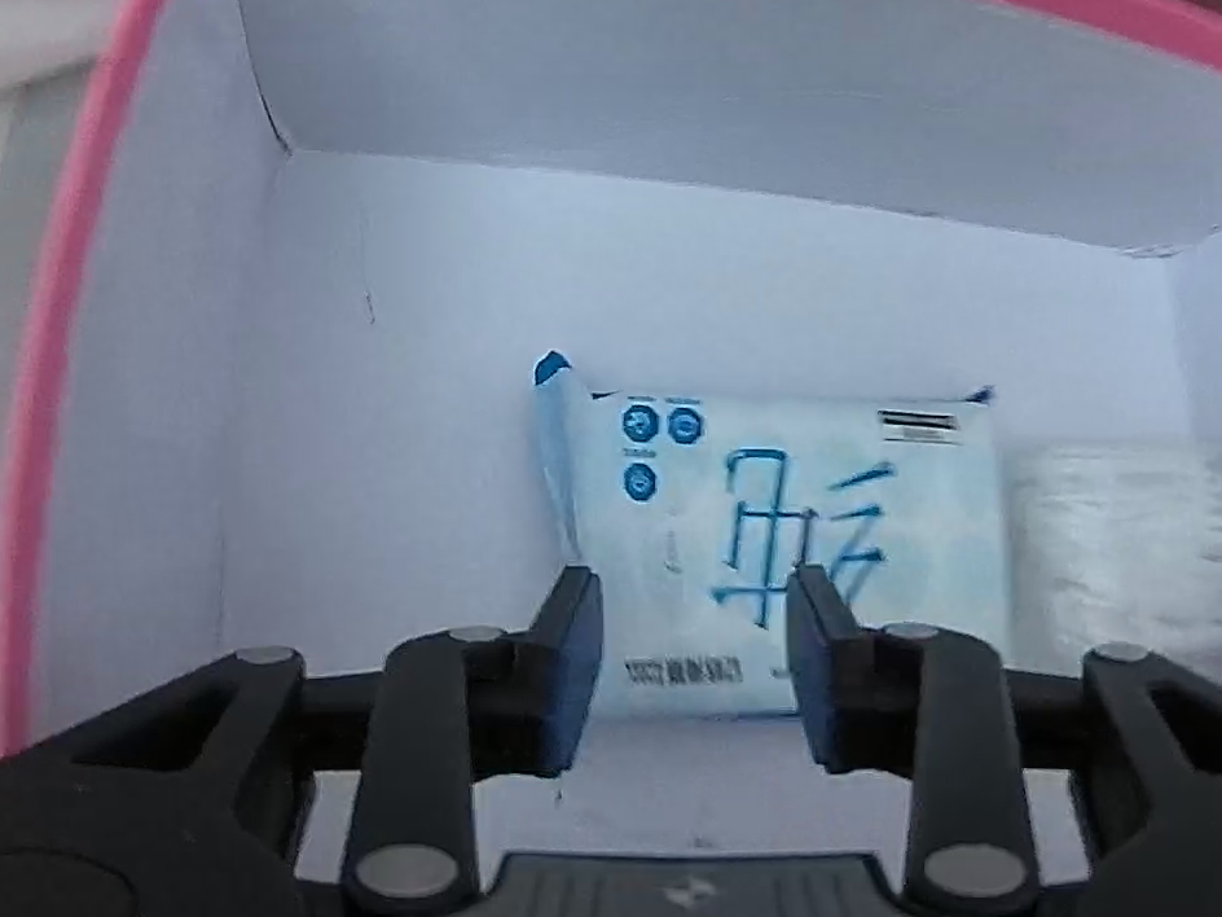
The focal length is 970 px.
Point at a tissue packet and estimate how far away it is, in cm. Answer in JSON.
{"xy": [778, 526], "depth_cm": 21.1}
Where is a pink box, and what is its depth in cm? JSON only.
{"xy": [67, 290], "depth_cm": 10.8}
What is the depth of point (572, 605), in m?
0.122
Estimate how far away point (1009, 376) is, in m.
0.265
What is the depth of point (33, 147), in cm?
21.6
